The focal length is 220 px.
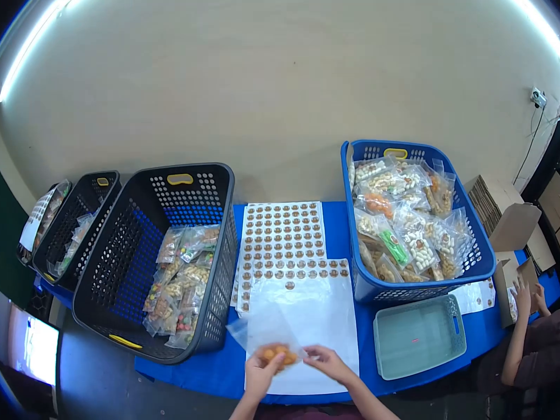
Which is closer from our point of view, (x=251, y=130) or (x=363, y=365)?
(x=363, y=365)

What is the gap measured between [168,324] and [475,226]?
3.416ft

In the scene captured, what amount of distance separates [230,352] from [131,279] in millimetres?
429

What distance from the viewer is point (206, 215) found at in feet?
2.54

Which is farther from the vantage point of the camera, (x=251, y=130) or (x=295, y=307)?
(x=251, y=130)

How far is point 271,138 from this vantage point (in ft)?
2.68

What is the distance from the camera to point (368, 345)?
0.54 m

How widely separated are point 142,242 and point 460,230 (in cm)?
112.0

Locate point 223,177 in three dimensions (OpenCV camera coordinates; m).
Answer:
(-0.178, -0.102, 0.653)

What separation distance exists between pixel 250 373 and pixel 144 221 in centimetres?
67.4

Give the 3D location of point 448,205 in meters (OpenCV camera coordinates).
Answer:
(0.602, -0.017, 0.597)

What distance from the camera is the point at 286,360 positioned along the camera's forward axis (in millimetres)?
346

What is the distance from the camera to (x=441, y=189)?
643 millimetres

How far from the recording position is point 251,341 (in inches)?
22.31

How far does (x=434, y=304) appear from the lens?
55.8cm

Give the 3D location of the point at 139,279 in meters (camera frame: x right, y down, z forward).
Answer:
(-0.528, 0.254, 0.646)

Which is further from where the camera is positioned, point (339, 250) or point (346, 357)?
point (339, 250)

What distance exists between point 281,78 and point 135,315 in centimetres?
107.9

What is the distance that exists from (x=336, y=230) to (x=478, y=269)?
0.57 meters

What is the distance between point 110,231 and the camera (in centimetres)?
53.8

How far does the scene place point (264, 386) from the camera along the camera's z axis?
29.3 centimetres
